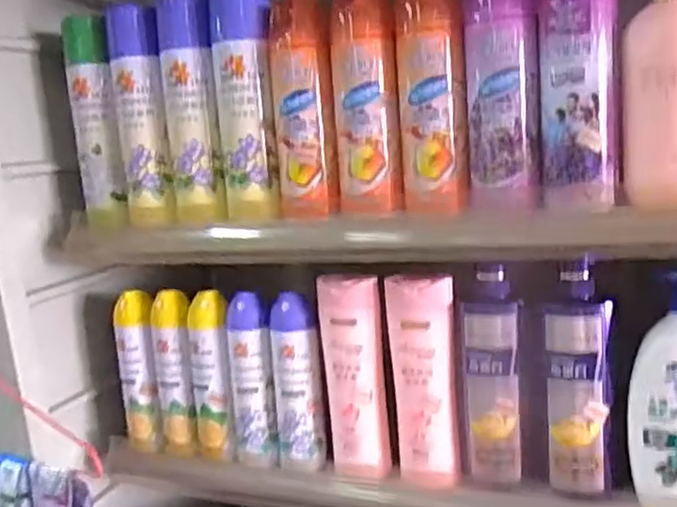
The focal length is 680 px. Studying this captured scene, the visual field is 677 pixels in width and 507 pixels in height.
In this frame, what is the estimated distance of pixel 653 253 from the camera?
1.994ft

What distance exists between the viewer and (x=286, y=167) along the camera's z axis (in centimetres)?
69.5

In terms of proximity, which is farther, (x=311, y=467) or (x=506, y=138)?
(x=311, y=467)

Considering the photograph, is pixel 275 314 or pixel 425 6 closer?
pixel 425 6

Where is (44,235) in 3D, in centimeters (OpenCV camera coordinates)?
(-34.6, -2.1, 81.6)

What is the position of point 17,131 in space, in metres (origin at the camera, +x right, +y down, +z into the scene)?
(-0.355, -0.135, 0.768)

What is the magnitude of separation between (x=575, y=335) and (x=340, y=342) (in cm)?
23.3

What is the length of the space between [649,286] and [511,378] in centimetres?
15.2

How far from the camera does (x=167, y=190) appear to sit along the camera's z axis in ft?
2.490

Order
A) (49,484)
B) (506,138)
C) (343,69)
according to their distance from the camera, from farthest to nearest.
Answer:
(49,484) → (343,69) → (506,138)

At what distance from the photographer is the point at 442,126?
625 millimetres

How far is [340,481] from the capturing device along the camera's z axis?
75.0cm

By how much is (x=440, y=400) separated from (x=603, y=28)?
1.218 ft

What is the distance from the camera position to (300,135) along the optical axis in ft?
2.210

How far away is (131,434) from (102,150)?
34.4cm

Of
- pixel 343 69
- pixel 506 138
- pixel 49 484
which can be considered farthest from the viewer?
pixel 49 484

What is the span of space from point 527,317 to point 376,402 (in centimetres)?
18.0

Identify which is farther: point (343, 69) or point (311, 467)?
point (311, 467)

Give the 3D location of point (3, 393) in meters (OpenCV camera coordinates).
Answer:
(-0.375, 0.158, 0.772)

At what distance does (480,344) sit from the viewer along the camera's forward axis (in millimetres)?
656

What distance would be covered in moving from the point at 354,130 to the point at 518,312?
234 millimetres

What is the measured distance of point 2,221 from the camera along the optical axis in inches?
28.89

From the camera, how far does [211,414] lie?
0.790m
